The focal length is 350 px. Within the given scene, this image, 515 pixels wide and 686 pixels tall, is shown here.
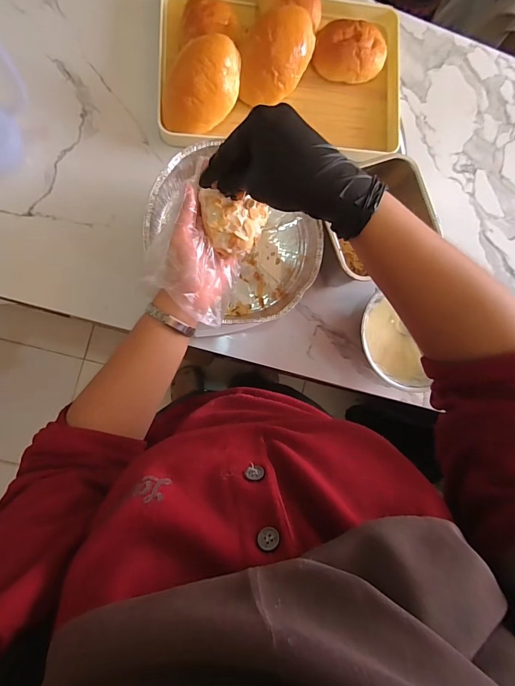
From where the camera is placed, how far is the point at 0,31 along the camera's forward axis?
46.6 centimetres

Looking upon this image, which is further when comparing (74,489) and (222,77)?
(222,77)

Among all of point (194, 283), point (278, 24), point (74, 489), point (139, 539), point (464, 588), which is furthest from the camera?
point (278, 24)

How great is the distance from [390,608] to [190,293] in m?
0.283

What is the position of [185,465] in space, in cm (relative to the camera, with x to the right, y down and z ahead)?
(-5.1, 8.7, 24.9)

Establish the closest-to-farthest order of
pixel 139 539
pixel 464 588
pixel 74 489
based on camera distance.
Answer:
pixel 464 588 < pixel 139 539 < pixel 74 489

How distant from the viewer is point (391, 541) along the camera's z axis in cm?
18.2

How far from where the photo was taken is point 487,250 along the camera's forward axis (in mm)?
561

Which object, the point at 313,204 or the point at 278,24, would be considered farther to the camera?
the point at 278,24

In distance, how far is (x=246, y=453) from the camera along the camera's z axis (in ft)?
0.842

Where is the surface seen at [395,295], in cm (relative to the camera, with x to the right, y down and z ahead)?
(11.5, -4.0, 29.3)

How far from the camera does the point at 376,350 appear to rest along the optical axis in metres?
0.529

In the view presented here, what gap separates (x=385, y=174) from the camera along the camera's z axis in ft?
1.443

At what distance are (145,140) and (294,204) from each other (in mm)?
352

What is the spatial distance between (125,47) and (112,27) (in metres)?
0.031

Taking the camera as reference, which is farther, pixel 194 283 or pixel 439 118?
pixel 439 118

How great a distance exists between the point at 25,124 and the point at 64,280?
0.208 m

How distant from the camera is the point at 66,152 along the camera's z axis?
0.484 meters

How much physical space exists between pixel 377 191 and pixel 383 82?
1.421ft

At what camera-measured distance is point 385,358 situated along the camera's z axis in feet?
1.721

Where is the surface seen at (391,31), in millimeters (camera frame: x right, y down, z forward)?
(202, -470, 533)

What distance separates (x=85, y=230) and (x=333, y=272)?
13.85 inches

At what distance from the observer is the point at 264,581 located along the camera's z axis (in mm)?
169
